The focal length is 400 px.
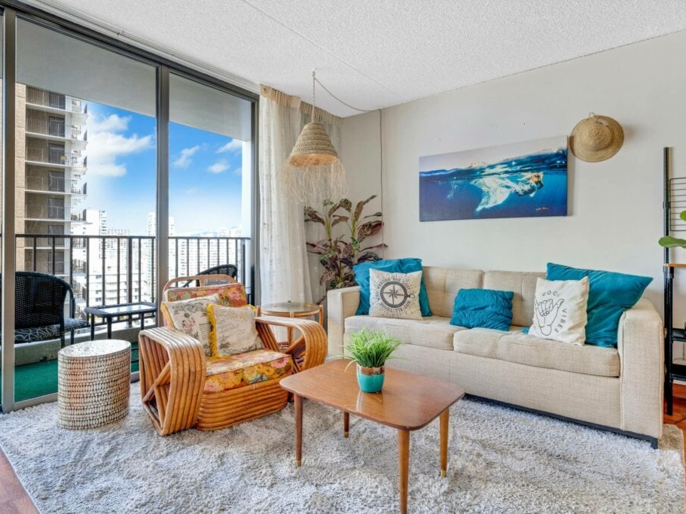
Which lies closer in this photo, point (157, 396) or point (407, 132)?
point (157, 396)

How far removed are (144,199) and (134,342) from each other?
4.76 ft

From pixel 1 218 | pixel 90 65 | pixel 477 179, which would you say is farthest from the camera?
pixel 477 179

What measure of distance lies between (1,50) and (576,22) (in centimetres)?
366

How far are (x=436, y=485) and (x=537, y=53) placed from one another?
3124 mm

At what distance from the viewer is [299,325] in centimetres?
258

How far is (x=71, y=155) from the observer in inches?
111

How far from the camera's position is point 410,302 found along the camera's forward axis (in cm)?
329

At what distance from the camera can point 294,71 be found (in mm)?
3391

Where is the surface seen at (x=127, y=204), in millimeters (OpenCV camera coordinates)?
(-1860, -455, 3398)

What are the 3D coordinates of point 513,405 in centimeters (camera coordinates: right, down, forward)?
(109, 95, 254)

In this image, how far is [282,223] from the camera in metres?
3.85

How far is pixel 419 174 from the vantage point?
4.05 m

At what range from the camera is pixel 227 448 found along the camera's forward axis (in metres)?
2.03

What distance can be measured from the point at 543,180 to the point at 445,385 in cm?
224

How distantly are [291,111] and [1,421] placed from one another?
11.0 ft

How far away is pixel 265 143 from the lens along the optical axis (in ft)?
12.2

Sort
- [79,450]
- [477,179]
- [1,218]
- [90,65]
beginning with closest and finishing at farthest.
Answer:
[79,450], [1,218], [90,65], [477,179]

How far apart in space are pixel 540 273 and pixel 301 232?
2.26 metres

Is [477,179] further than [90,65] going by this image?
Yes

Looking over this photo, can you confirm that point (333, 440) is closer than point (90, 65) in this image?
Yes

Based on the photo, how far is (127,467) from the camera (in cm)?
185

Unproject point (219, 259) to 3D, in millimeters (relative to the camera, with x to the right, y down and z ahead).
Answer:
(-1354, 25, 4321)
